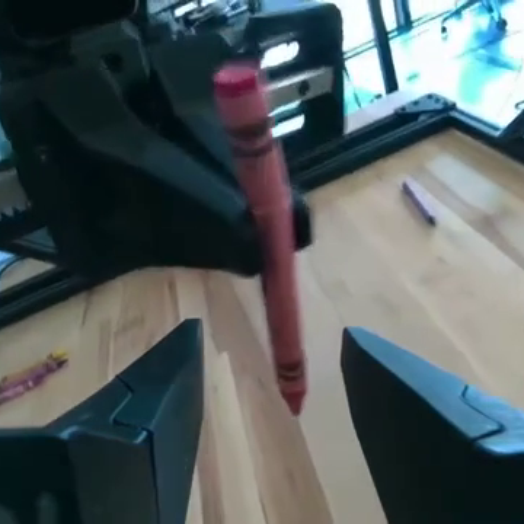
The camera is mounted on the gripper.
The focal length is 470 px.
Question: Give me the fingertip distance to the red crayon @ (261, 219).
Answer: 32 mm.

